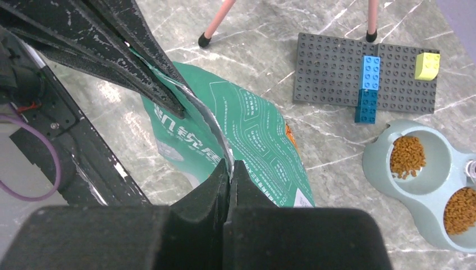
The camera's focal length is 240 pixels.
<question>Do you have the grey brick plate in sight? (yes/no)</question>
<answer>yes</answer>
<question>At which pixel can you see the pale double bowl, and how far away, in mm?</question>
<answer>376,169, 464 mm</answer>
